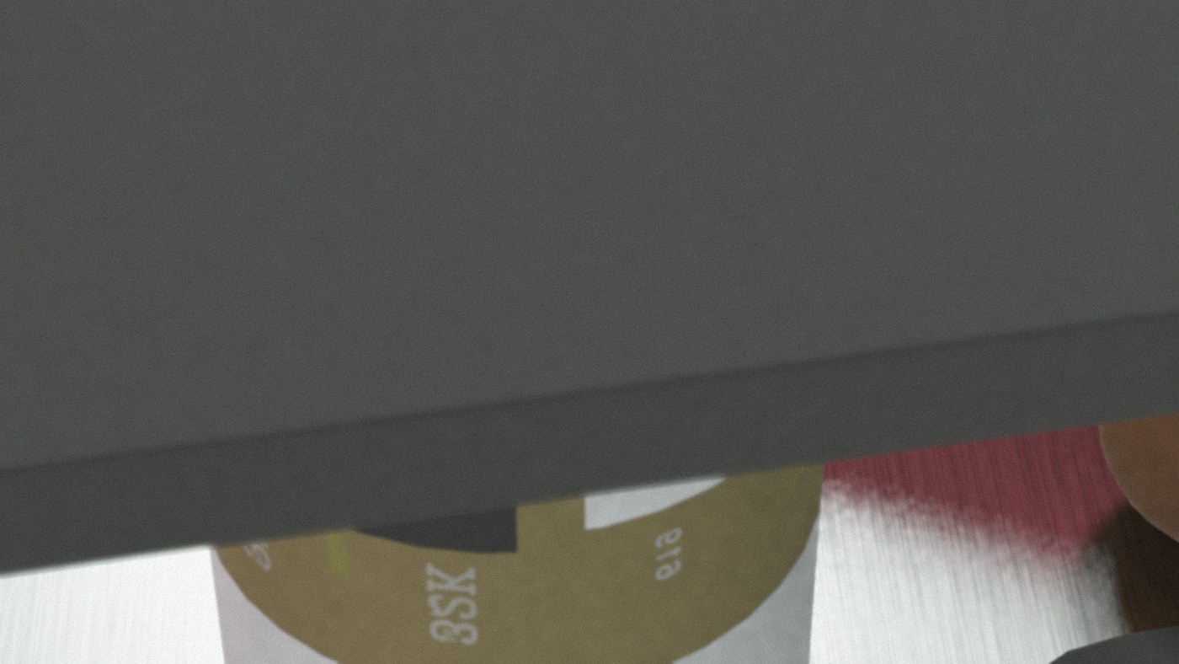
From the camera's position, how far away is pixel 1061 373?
0.689ft

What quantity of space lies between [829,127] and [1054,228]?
0.066 feet

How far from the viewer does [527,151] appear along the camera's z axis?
0.19 meters

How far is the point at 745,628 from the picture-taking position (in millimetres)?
332

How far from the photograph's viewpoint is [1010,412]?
21.2cm

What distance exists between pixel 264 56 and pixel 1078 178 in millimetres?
58

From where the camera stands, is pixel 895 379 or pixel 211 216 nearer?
pixel 211 216

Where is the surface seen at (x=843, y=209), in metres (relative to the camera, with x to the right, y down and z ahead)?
(0.017, -0.008, 0.195)

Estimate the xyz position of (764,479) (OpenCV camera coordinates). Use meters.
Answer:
(0.019, 0.016, 0.318)

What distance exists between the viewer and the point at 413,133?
18.3cm

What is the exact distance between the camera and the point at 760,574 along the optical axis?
0.33 m

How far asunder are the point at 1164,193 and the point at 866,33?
1.10 inches

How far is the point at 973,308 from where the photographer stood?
0.667ft

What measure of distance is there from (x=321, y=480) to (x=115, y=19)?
0.04 meters

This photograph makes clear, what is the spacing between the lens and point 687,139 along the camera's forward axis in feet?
0.62

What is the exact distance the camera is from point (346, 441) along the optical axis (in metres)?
0.20

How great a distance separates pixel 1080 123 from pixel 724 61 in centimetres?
2.6

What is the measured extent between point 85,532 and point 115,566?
19.5 centimetres

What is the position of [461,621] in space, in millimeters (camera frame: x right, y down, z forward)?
(-14, 32, 315)

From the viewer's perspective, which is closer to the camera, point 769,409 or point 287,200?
point 287,200
